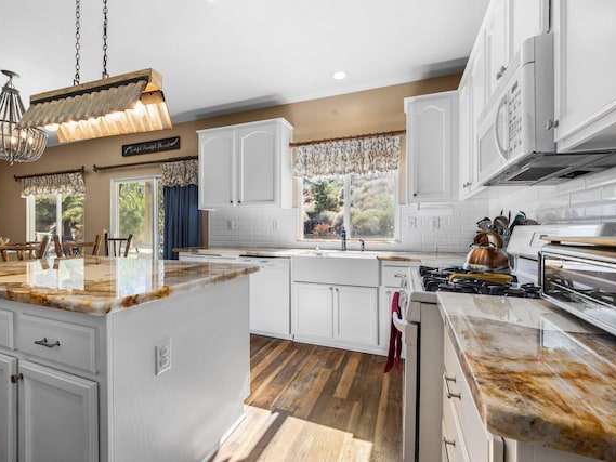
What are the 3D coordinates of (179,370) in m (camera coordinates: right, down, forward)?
(-0.54, 0.58, 1.27)

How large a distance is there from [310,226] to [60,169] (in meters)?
4.69

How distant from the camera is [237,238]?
3.97 m

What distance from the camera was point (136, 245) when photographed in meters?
4.72

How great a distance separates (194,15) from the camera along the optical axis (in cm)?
220

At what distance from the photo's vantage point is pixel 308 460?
1.51m

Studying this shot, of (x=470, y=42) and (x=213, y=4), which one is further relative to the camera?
(x=470, y=42)

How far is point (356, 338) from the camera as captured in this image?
8.99 feet

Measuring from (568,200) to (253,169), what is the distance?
272 cm

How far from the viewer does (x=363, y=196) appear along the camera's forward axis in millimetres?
3452

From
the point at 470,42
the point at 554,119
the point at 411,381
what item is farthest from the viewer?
the point at 470,42

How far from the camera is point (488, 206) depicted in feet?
9.63

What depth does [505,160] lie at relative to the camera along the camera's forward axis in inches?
52.4

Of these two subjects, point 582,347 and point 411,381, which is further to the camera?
point 411,381

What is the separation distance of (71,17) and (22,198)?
16.6ft

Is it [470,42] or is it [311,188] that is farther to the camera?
[311,188]

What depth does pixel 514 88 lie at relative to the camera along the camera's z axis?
1.21m

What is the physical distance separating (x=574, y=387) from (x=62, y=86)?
4.45 m

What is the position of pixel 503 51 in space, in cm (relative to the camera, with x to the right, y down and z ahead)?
(93, -85, 150)

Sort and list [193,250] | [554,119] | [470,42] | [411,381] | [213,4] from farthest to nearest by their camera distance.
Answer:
[193,250] → [470,42] → [213,4] → [411,381] → [554,119]

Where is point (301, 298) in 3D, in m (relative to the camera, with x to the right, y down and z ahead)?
(-0.07, 0.63, 2.92)

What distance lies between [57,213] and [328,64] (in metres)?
5.39

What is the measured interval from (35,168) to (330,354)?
623 cm
